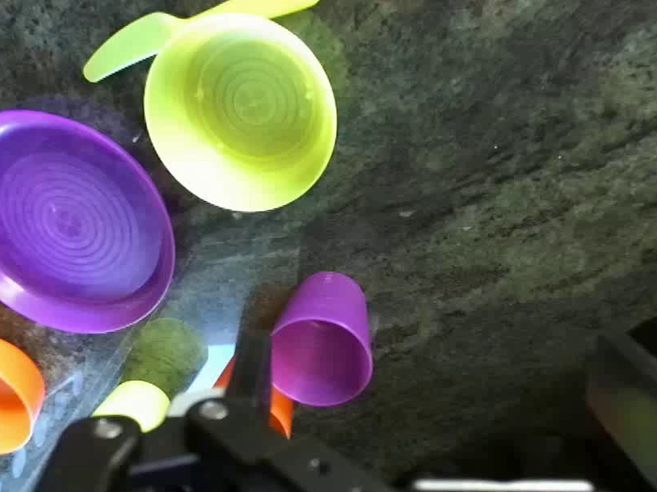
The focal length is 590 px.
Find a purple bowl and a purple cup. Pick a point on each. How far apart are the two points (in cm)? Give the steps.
Purple bowl: pixel (49, 200), depth ≈ 45.8 cm
Purple cup: pixel (322, 374), depth ≈ 44.7 cm
Difference across the image ≈ 24.9 cm
Depth difference = 45.8 - 44.7 = 1.1 cm
Straight-line distance = √(difference across the image² + depth difference²) = √(24.9² + 1.1²) = 24.9 cm
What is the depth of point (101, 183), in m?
0.446
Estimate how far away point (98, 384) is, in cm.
56.2
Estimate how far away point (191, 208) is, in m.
0.451
